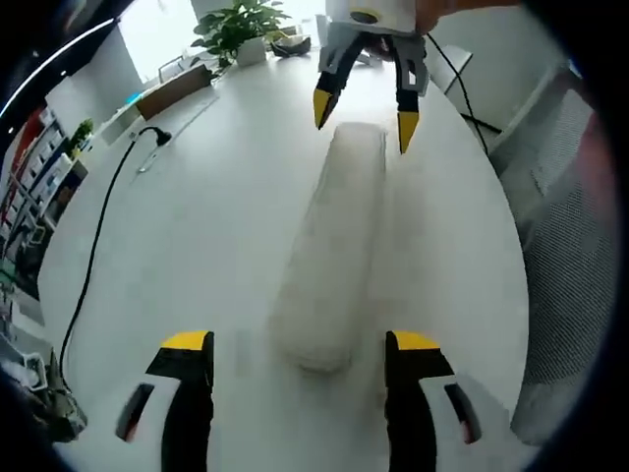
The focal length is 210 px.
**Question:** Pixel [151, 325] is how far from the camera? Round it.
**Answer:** Depth: 15 centimetres.

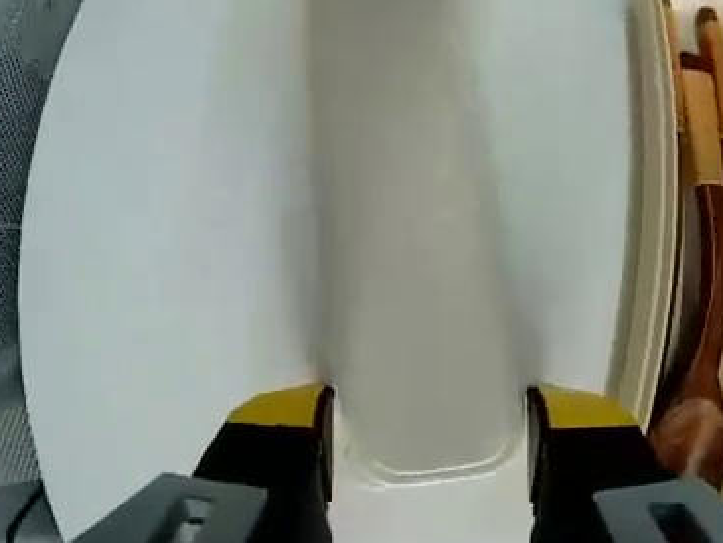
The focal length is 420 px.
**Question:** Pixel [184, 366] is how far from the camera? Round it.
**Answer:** Depth: 14 centimetres.

